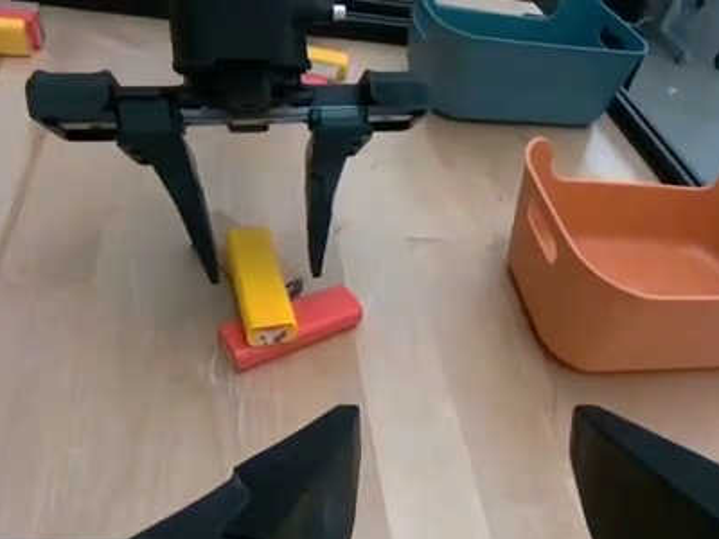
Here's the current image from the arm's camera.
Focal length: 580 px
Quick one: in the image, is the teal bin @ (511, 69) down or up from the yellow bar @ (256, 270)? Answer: up
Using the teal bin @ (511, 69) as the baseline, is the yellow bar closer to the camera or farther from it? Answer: closer
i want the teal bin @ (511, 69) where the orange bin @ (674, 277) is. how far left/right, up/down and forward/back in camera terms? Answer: right: 10.8 cm, down: 17.8 cm, back: 6.1 cm
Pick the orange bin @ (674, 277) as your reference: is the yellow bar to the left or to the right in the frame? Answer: left
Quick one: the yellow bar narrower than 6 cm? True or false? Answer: true
